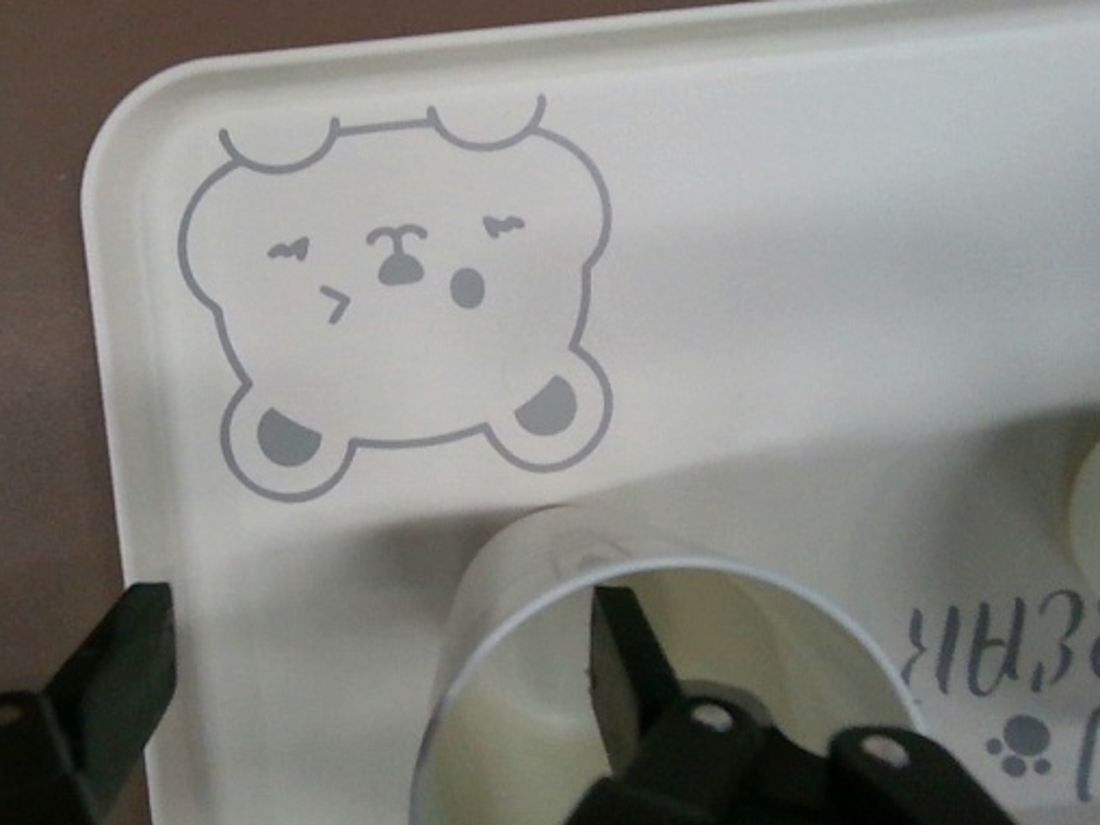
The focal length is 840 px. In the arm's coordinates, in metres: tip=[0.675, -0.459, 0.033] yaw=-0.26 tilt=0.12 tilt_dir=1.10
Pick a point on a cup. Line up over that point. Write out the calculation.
Cup: at (509, 754)
Where the gripper would land: (386, 590)
Gap right in the picture: about 0.028 m
Gap up in the picture: about -0.037 m
Picture right, in the arm's axes = (cos(yaw), sin(yaw)) = (cos(-0.26), sin(-0.26)) = (0.966, -0.257)
Picture up, in the arm's axes = (-sin(yaw), cos(yaw)) = (0.257, 0.966)
Move = gap right * picture right + gap up * picture up = 0.028 * (0.966, -0.257) + (-0.037) * (0.257, 0.966) = (0.018, -0.043) m
New position = tip + move = (0.675, -0.459) + (0.018, -0.043) = (0.693, -0.502) m
Distance to move = sqrt(0.018^2 + (-0.043)^2) = 0.047 m
Already lined up (within 0.02 m)? 0.047 >= 0.02, so no
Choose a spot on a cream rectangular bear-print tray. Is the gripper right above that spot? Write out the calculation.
Cream rectangular bear-print tray: at (761, 273)
Where the gripper would land: (386, 590)
Gap right in the picture: about 0.092 m
Gap up in the picture: about 0.075 m
Picture right, in the arm's axes = (cos(yaw), sin(yaw)) = (cos(-0.26), sin(-0.26)) = (0.966, -0.257)
Picture up, in the arm's axes = (-sin(yaw), cos(yaw)) = (0.257, 0.966)
Move = gap right * picture right + gap up * picture up = 0.092 * (0.966, -0.257) + 0.075 * (0.257, 0.966) = (0.108, 0.049) m
New position = tip + move = (0.675, -0.459) + (0.108, 0.049) = (0.783, -0.410) m
Distance to move = sqrt(0.108^2 + 0.049^2) = 0.119 m
Lined up (within 0.02 m)? 0.119 >= 0.02, so no
